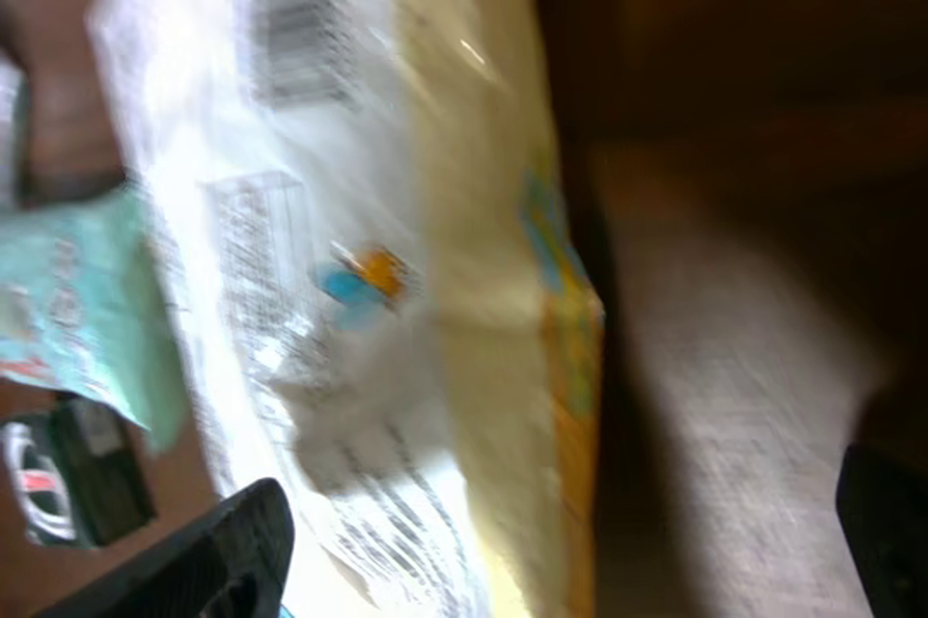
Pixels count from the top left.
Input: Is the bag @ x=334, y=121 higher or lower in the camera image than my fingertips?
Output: In the camera image, the bag @ x=334, y=121 appears higher than the fingertips.
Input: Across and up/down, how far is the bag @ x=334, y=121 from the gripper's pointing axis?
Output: The alignment correction needed for the bag @ x=334, y=121 in the tool frame is 4 cm to the left and 6 cm up.
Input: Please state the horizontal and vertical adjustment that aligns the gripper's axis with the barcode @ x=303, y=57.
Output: To center the barcode @ x=303, y=57 on the tool axis, the gripper moves 4 cm to the left and 7 cm up.
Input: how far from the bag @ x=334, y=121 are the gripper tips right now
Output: The gap from the gripper tips to the bag @ x=334, y=121 is around 8 cm.
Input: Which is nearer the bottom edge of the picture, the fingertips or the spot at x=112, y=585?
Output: The spot at x=112, y=585 is closer to the bottom edge than the fingertips.
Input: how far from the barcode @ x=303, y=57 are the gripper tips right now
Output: The gap from the gripper tips to the barcode @ x=303, y=57 is around 9 cm.
